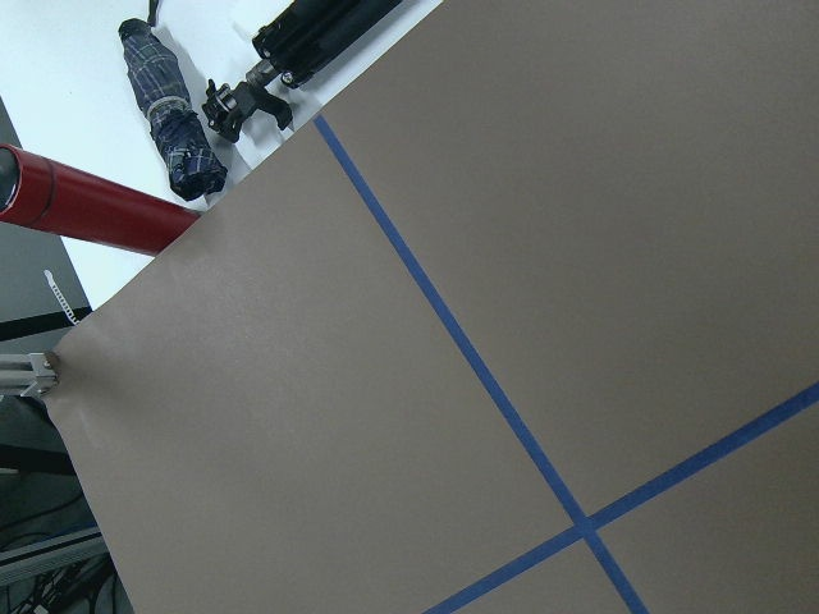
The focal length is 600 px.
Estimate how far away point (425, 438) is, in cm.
46.9
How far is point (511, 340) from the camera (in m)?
0.451
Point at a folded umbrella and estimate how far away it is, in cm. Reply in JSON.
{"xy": [168, 108], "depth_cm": 66.5}
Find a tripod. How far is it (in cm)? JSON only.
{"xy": [321, 31], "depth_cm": 61.3}
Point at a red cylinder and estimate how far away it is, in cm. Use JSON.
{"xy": [90, 211], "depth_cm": 54.9}
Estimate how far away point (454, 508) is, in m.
0.455
